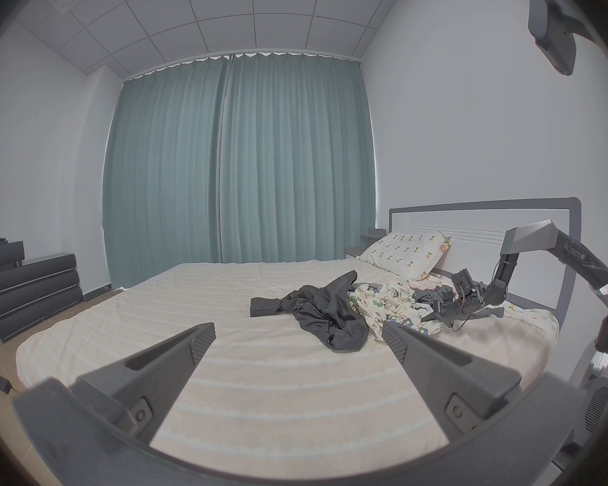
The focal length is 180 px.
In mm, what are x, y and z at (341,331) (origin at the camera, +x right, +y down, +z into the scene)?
(113, 266, 503)

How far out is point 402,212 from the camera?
1.417 m

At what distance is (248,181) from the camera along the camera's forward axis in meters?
1.671

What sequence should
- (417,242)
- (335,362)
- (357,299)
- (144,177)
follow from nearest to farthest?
(335,362)
(357,299)
(417,242)
(144,177)

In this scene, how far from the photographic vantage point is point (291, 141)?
168.5 centimetres

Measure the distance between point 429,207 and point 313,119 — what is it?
4.817ft

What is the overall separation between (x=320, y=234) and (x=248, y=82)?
6.326 feet

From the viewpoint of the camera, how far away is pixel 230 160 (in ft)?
5.299

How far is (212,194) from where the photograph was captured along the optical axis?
5.337ft

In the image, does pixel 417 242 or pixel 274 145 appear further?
pixel 274 145

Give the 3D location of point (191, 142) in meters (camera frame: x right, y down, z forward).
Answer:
(-1.189, -1.060, 1.516)

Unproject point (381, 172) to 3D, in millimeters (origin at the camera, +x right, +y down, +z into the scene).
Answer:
(828, -748, 1746)

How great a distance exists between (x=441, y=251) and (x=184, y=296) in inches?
57.58

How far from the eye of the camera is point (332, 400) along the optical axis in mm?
297

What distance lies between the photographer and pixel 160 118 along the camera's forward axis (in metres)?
1.407

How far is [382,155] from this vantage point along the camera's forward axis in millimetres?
1674

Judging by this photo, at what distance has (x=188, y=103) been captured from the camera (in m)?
1.438

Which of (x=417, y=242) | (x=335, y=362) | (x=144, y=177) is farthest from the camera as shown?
(x=144, y=177)

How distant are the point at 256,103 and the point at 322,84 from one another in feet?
2.698

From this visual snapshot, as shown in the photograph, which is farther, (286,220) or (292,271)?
(286,220)

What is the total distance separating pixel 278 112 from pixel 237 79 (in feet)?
2.258

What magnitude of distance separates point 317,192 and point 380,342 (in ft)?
5.105

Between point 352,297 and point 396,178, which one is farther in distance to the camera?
point 396,178
